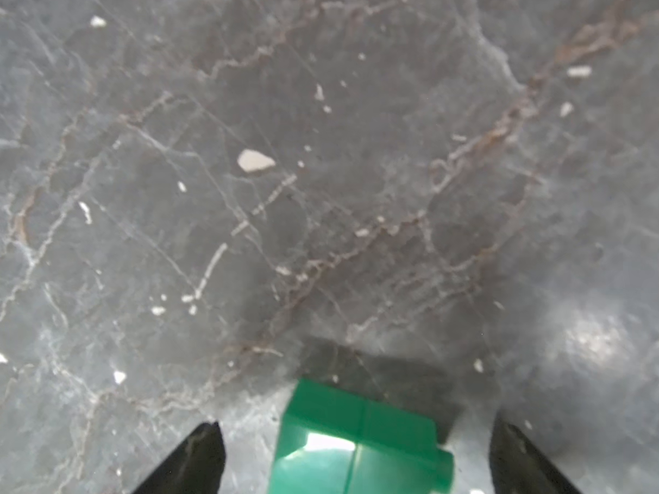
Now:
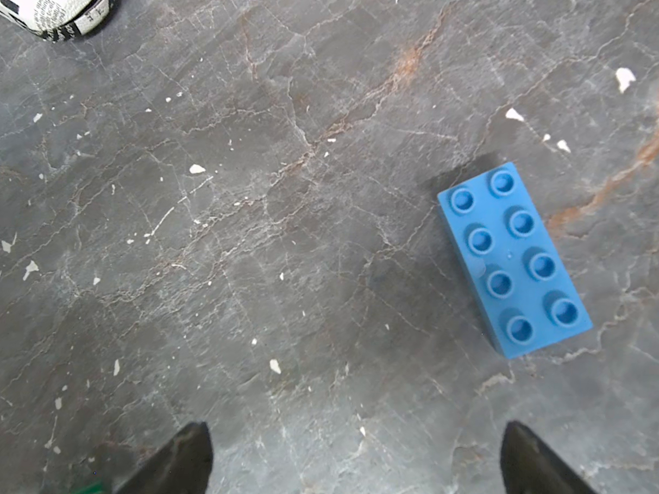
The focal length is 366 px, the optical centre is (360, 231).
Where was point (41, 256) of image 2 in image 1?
[0, 339]
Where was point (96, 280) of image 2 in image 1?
[120, 376]
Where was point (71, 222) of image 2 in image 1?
[29, 278]
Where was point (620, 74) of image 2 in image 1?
out of view
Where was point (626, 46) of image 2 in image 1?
out of view
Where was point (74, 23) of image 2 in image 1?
out of view
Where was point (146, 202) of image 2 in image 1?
[164, 236]
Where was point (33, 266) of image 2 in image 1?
out of view
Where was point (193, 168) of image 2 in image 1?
[245, 160]
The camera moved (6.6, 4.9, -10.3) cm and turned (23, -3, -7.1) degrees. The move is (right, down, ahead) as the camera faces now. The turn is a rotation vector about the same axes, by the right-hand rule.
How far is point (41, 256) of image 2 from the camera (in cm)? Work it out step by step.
Match in image 1: (0, 339)
Lens distortion: small, but non-square pixels can throw off triangulation
Depth ≈ 20.6 cm
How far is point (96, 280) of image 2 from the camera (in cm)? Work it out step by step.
Match in image 1: (120, 376)
Lens distortion: small, but non-square pixels can throw off triangulation
Depth ≈ 19.5 cm
